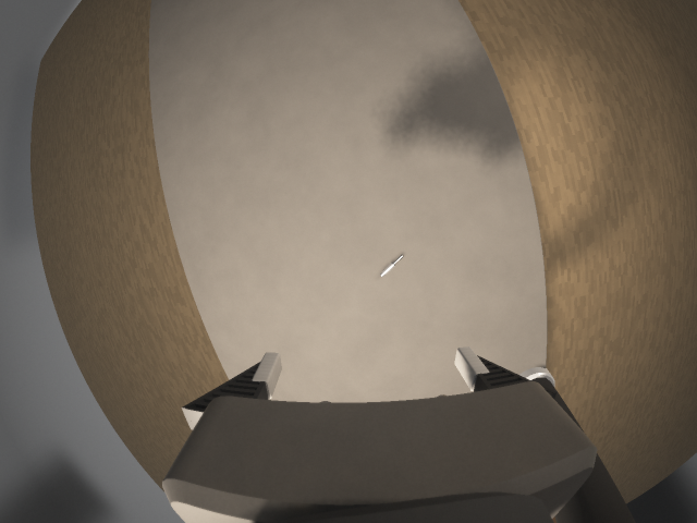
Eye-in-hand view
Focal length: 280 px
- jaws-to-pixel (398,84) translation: 2.3 inches to the right, then 9.6 inches up, then 10.3 inches forward.
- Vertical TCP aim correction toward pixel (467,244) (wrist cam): Up.
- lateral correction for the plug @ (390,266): Right.
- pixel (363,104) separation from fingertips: 13.6 inches.
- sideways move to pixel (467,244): 6.1 inches to the right.
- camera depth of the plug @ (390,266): 15.0 inches.
